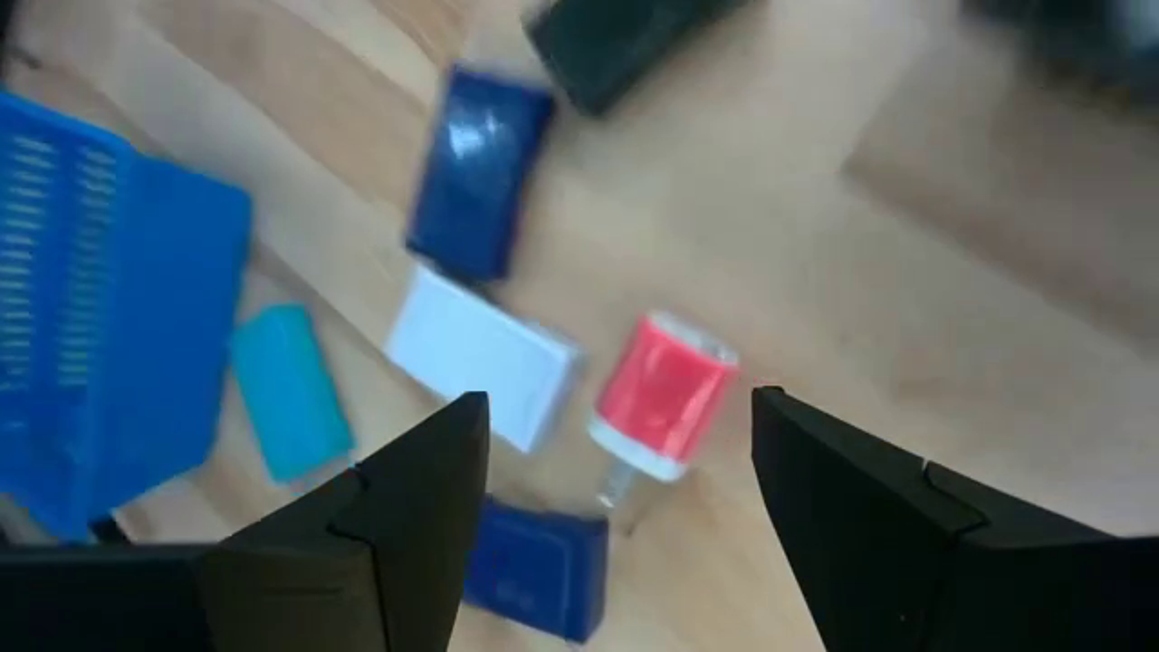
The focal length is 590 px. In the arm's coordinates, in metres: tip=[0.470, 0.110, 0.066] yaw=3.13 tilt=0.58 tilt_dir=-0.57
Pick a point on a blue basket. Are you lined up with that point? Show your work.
Blue basket: at (122, 227)
Where the gripper would land: (706, 390)
Gap right in the picture ≈ -0.190 m
Gap up in the picture ≈ 0.045 m
Picture right, in the arm's axes = (cos(yaw), sin(yaw)) = (cos(3.13), sin(3.13)) = (-1.000, 0.012)
Picture up, in the arm's axes = (-sin(yaw), cos(yaw)) = (-0.012, -1.000)
Move = gap right × picture right + gap up × picture up = -0.190 × (-1.000, 0.012) + 0.045 × (-0.012, -1.000) = (0.189, -0.047) m
New position = tip + move = (0.470, 0.110) + (0.189, -0.047) = (0.659, 0.063) m
Length of the move = √(0.189² + (-0.047)²) = 0.195 m
Lined up (within 0.02 m)? 0.195 ≥ 0.02, so no
